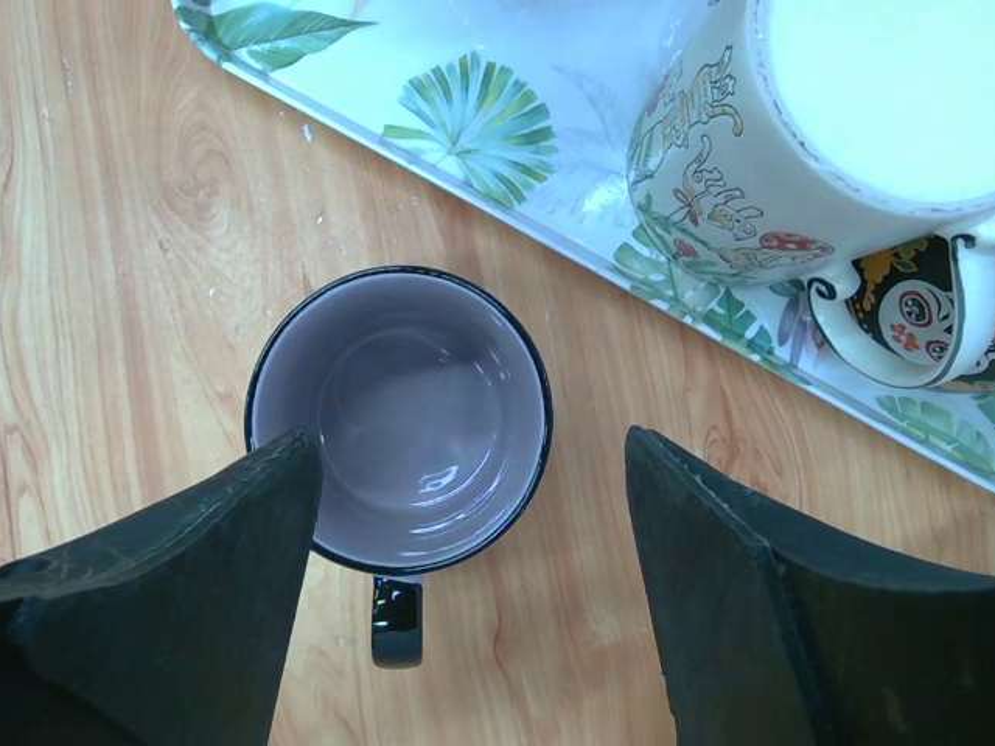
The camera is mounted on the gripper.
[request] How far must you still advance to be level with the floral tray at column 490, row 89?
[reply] roughly 19.3 centimetres
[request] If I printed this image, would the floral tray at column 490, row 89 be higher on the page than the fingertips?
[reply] yes
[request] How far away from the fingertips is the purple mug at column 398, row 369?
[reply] roughly 11.9 centimetres
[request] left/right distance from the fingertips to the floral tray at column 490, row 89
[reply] right 1.1 centimetres
